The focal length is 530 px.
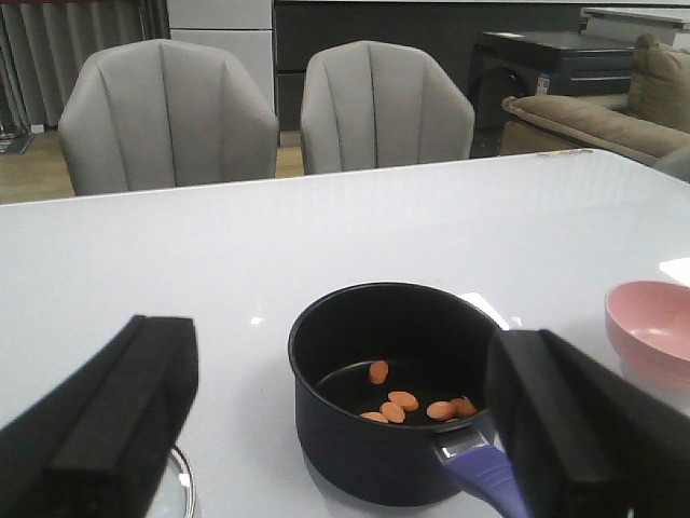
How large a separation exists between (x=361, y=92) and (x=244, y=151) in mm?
341

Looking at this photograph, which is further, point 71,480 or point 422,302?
point 422,302

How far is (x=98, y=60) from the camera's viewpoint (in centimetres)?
117.5

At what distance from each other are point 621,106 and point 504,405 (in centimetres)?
201.5

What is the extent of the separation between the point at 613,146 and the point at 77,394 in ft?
5.235

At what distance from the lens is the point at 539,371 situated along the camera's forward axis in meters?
0.091

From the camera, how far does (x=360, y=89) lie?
135.2 centimetres

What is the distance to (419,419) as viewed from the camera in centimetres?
43.7

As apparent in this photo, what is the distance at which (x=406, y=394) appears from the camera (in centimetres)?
45.9

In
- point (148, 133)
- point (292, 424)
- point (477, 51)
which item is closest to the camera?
point (292, 424)

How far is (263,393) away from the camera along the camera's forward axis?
0.462m

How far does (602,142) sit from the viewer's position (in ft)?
4.885

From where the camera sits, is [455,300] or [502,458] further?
[455,300]

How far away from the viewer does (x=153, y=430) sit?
81 millimetres

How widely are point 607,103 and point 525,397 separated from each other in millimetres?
2008

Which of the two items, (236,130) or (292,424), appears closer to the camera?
(292,424)

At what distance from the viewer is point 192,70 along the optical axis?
1.244m

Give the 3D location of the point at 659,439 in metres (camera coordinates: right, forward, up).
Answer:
(0.040, 0.068, -0.026)

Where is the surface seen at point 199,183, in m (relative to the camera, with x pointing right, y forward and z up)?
(-0.360, 1.306, 0.126)

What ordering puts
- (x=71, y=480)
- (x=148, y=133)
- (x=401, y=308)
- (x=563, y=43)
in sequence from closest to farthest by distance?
(x=71, y=480) < (x=401, y=308) < (x=148, y=133) < (x=563, y=43)

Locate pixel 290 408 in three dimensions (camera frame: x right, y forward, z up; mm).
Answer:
(-47, 447, -146)

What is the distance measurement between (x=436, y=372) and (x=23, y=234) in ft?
1.901

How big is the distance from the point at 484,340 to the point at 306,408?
151mm
